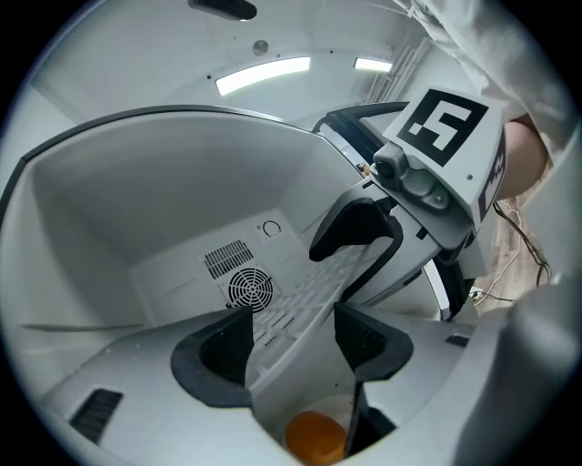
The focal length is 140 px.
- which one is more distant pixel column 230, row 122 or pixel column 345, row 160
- I'd go with pixel column 345, row 160.
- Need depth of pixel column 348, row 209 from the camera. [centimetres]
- The depth is 13.8 centimeters.
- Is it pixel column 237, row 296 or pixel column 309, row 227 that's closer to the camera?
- Pixel column 237, row 296 is closer.
